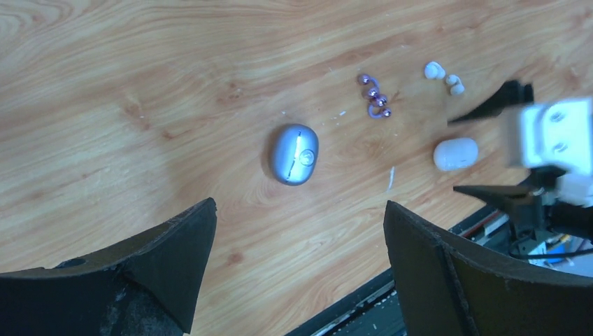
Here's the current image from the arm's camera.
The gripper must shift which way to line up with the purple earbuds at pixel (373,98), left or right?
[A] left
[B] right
[B]
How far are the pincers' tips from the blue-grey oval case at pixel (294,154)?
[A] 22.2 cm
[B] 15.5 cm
[B]
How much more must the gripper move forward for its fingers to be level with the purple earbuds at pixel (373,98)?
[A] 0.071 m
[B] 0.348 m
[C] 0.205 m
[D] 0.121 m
[C]
